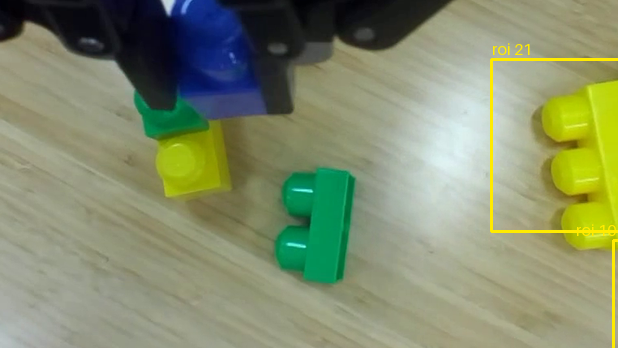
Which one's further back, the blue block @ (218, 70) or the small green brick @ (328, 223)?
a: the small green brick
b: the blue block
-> a
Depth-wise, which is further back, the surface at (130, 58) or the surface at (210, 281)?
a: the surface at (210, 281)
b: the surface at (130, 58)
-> a
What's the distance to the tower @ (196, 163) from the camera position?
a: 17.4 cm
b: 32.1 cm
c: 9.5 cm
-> b
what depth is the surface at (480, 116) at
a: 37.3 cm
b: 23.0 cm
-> a
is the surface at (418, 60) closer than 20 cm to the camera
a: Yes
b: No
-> b
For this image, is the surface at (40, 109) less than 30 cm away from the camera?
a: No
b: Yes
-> a
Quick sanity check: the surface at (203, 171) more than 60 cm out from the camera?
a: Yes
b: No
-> b
